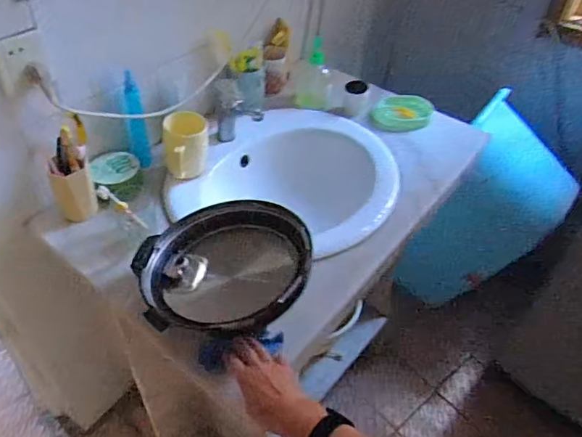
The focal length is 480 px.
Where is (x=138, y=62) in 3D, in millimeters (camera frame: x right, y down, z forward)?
(-309, -314, 955)

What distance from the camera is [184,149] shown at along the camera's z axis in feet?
2.935

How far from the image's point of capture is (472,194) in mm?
1552

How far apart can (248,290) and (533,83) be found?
1.359 metres

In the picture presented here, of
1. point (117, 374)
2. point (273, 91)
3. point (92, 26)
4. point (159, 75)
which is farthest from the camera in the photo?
point (117, 374)

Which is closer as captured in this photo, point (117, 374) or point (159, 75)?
point (159, 75)

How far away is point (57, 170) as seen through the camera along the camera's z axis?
824 millimetres

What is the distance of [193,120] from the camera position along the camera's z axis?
917 mm

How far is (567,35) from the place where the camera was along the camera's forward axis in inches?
61.22

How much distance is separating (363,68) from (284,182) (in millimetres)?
763

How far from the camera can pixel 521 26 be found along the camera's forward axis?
1.564 m

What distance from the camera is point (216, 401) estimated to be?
133.3cm

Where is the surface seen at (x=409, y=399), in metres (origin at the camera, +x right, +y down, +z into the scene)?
(0.377, 0.576, 1.557)

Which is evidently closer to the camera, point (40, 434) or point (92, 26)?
point (92, 26)

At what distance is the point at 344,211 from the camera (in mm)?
991

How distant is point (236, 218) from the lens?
0.793m

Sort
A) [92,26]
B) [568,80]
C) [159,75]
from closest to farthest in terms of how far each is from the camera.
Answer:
[92,26], [159,75], [568,80]

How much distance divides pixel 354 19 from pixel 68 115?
1088 mm

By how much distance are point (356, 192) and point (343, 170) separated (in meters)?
0.059

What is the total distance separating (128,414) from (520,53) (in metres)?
1.690

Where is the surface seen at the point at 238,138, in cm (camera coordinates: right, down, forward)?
(-11.9, -18.2, 108.8)

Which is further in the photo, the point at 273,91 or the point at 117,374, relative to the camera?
the point at 117,374

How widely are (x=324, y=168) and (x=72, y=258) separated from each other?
54.4cm
